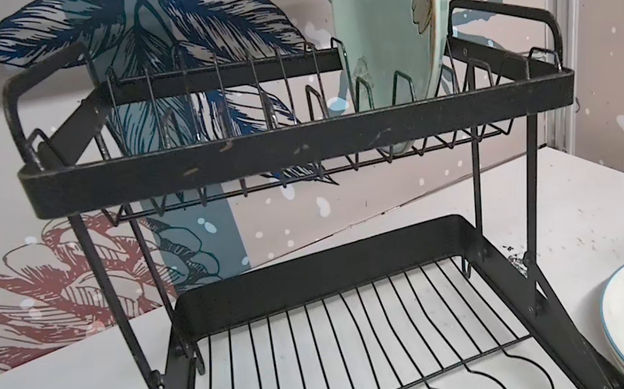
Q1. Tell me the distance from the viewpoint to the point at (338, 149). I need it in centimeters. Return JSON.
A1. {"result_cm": 23.8}

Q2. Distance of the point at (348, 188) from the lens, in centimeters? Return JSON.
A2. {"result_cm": 70.7}

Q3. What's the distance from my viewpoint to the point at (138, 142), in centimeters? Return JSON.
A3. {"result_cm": 60.8}

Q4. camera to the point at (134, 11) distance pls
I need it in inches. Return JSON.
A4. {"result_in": 22.6}

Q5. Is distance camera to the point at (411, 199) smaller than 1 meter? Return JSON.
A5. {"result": true}

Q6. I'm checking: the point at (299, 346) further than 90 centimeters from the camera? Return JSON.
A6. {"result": false}

